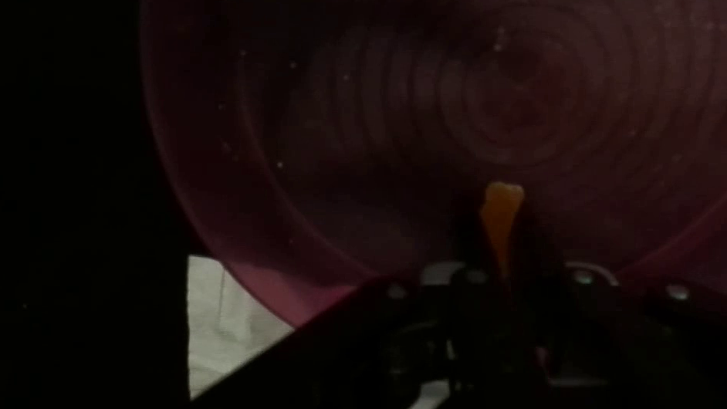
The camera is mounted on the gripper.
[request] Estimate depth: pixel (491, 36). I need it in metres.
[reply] Roughly 0.147 m from the viewpoint.
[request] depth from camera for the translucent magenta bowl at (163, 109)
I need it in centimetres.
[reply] The translucent magenta bowl at (163, 109) sits about 15.2 cm away.
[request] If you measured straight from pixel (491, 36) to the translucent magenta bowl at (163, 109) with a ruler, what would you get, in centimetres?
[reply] It's about 8.8 cm.
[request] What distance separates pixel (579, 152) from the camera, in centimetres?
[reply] I'd estimate 16.3 cm.
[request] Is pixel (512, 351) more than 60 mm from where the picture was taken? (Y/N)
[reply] Y
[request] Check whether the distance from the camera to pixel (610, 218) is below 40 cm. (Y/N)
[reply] Y
